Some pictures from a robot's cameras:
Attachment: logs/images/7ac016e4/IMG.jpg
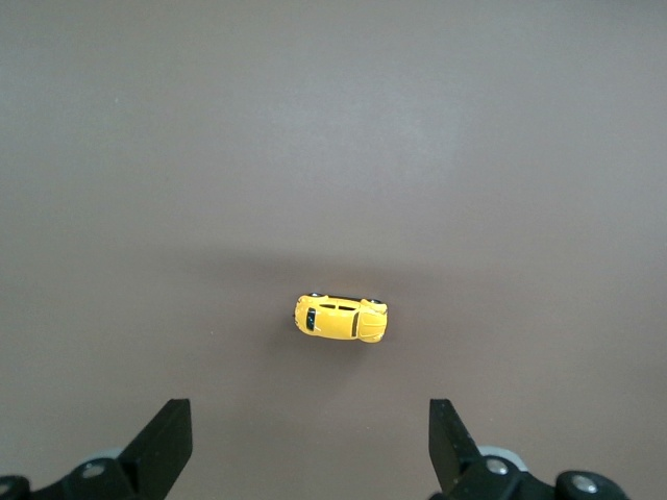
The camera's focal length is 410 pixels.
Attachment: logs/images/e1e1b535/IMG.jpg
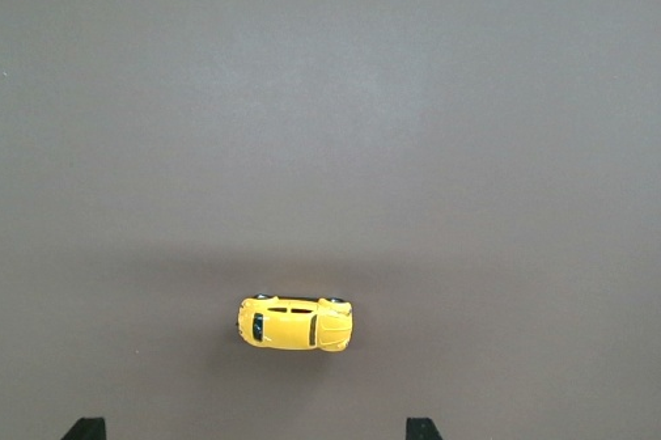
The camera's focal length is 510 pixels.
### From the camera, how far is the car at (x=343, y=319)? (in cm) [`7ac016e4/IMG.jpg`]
44.0cm

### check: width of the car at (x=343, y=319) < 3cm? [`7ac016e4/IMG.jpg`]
Nope

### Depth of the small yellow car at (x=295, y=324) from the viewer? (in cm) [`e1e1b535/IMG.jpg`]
44.7cm

